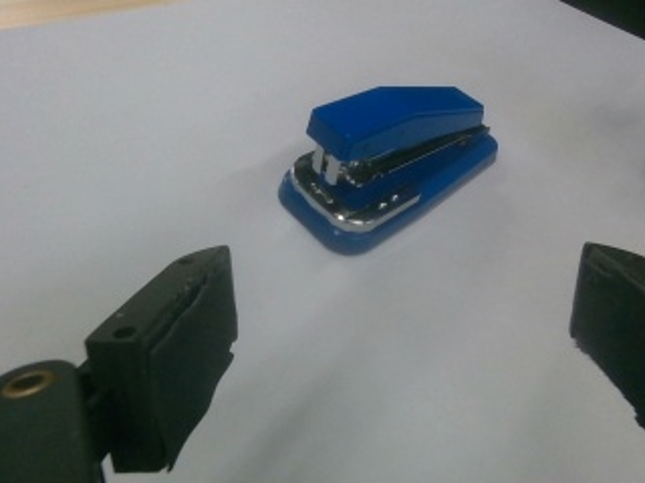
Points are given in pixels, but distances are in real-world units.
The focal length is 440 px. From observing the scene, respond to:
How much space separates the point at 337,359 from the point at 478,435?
59mm

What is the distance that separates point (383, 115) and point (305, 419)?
0.122 m

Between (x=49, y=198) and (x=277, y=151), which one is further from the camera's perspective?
(x=277, y=151)

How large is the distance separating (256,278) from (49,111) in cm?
15.1

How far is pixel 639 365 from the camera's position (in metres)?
0.070

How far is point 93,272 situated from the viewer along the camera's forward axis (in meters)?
0.181

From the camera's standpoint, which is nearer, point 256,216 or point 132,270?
point 132,270

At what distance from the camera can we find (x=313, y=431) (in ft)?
0.493

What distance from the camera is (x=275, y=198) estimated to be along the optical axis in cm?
21.9

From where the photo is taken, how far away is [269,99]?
0.273 m

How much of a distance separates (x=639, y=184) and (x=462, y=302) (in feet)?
0.579

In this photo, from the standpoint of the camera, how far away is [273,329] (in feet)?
0.570

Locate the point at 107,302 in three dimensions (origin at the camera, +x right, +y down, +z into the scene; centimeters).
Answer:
(-8.1, 2.3, 17.3)

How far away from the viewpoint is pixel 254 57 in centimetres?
30.4

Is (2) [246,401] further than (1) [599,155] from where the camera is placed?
No

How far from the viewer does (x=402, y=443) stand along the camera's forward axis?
0.150m

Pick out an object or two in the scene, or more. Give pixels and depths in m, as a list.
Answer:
- stapler (392, 164): 0.206 m

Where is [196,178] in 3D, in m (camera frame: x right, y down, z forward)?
(-0.061, -0.031, 0.222)
